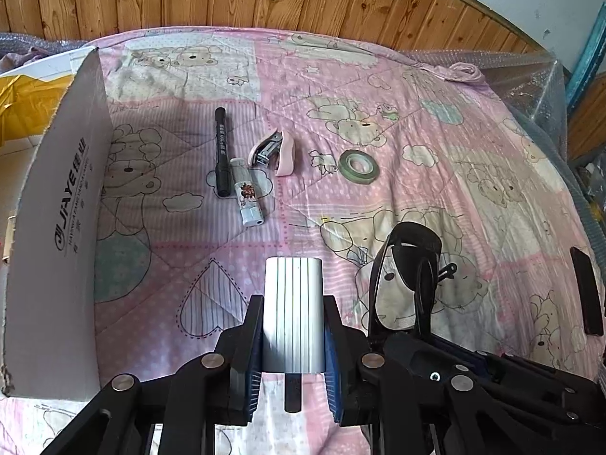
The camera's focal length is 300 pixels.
How wide is the white ribbed charger block, so I know how far to open the claw?
about 2.1 cm
the greenish tape roll, width
about 5.1 cm
How long is the white ribbed charger block please?
about 4.1 cm
Estimate the distance from the camera to the marker located at (223, 166).
about 29.1 cm
Let me know the depth of the white ribbed charger block.
about 9.8 cm
